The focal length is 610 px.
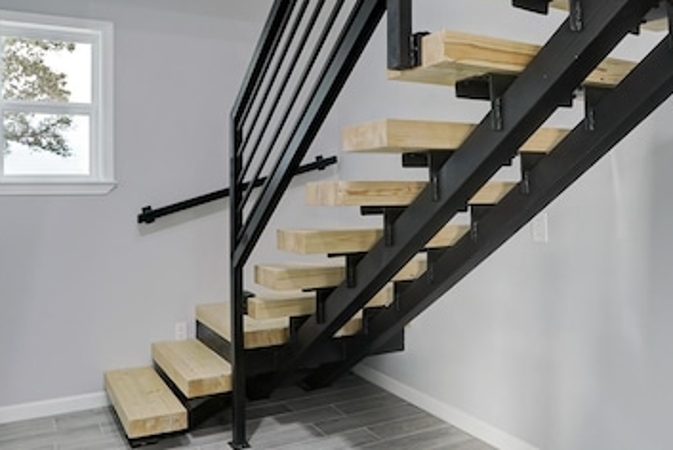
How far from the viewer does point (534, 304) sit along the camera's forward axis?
2.71 meters

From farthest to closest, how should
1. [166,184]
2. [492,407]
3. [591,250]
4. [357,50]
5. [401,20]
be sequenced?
[166,184] → [492,407] → [591,250] → [357,50] → [401,20]

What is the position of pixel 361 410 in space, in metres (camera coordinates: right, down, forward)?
(0.13, 1.01, 3.42)

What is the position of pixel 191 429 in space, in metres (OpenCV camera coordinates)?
(-0.70, 0.98, 2.98)

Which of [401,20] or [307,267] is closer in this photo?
[401,20]

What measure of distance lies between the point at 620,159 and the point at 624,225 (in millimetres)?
251

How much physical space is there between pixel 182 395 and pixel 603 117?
2.35 meters

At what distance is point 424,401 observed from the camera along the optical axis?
342 centimetres

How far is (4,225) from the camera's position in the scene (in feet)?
10.5

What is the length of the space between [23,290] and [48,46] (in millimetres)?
1353

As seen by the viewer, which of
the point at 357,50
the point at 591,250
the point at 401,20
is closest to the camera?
the point at 401,20

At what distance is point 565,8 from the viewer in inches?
64.2

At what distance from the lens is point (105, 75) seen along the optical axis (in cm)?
338

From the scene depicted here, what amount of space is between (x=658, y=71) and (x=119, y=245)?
2.86 meters

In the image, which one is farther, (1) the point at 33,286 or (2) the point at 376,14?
(1) the point at 33,286

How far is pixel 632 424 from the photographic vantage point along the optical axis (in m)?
2.30

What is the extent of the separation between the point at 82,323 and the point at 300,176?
5.30 feet

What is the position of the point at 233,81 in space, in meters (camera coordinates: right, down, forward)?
(-0.64, -0.90, 3.73)

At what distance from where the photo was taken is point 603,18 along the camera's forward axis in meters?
1.39

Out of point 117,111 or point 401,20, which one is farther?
point 117,111

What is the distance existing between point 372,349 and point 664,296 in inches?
55.1

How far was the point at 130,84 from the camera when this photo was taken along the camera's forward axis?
344 centimetres

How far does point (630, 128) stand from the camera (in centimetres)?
183
